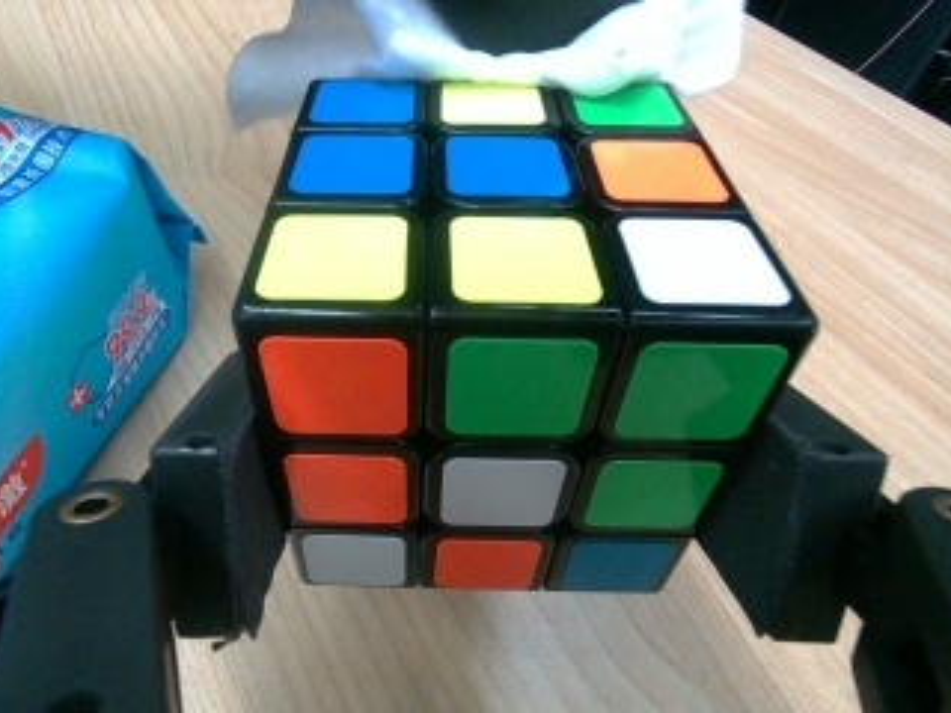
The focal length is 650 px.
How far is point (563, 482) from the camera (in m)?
0.068
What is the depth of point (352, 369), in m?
0.058
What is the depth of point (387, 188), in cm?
6.6
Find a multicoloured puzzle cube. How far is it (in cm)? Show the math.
Pixel: (527, 325)
Edges: (238, 329), (806, 343)
Size in the image = √((806 - 238)² + (343 - 329)²) = 568 px
True size ≈ 4.9 cm
Distance = focal length × true size / size in the image = 650 × 4.9 / 568 = 5.6 cm
